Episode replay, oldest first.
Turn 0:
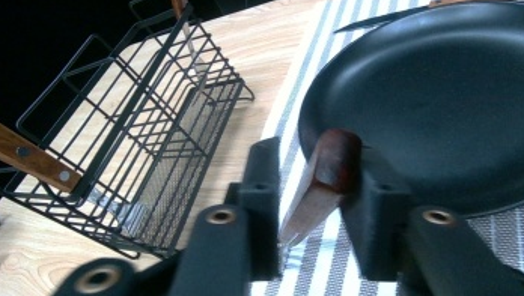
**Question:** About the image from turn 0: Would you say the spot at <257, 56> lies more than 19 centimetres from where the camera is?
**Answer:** Yes

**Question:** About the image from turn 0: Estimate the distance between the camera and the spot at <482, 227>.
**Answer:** Approximately 19.1 centimetres

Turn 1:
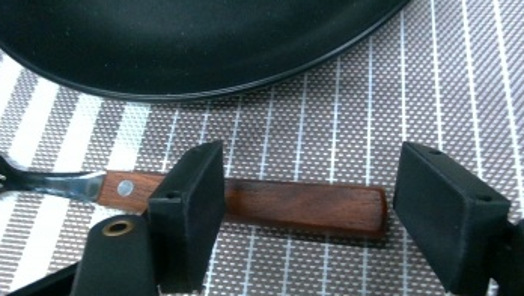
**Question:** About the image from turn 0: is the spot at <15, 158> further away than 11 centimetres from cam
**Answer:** Yes

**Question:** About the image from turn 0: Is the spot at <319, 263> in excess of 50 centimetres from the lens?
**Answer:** No

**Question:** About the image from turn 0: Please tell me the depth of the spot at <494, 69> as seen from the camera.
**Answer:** Approximately 24.1 centimetres

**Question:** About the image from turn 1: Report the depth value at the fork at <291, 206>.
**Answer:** Approximately 10.5 centimetres

